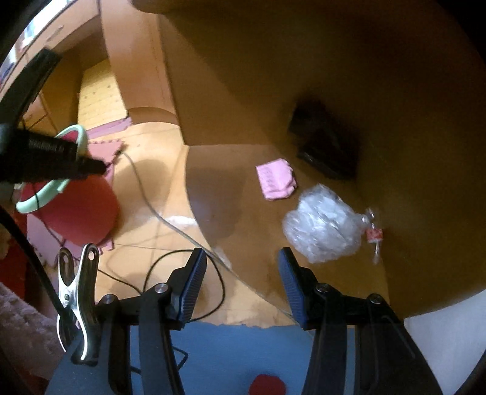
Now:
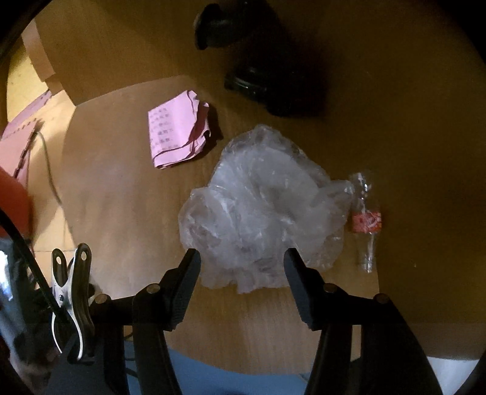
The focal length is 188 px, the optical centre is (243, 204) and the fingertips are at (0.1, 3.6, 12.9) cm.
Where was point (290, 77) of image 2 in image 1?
[335, 156]
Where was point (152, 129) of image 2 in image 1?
[262, 178]
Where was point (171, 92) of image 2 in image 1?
[265, 155]
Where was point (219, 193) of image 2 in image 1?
[303, 213]
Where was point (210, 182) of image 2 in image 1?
[298, 209]
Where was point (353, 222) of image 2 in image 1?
[366, 234]
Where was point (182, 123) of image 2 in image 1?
[280, 178]
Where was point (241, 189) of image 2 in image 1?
[313, 213]
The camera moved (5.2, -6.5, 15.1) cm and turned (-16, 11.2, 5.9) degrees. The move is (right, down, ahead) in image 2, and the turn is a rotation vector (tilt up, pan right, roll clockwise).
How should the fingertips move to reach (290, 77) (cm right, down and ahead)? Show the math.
Same point in image 1: (335, 156)
Lens distortion: too large to triangulate
Depth by eye: about 16.8 cm
Right of the camera: about 5.2 cm
Down from the camera: about -14.0 cm
Offset = (right, down, depth) - fingertips = (5.2, -14.0, 16.8) - (0.1, 3.6, 12.9) = (5.1, -17.6, 3.9) cm
Would the fingertips close on that exact spot? no
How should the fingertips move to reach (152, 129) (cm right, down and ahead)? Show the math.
Same point in image 1: (262, 178)
Lens distortion: too large to triangulate
Depth by eye: about 16.7 cm
Right of the camera: about -9.4 cm
Down from the camera: about -7.7 cm
Offset = (right, down, depth) - fingertips = (-9.4, -7.7, 16.7) - (0.1, 3.6, 12.9) = (-9.5, -11.3, 3.8) cm
Would the fingertips close on that exact spot? no
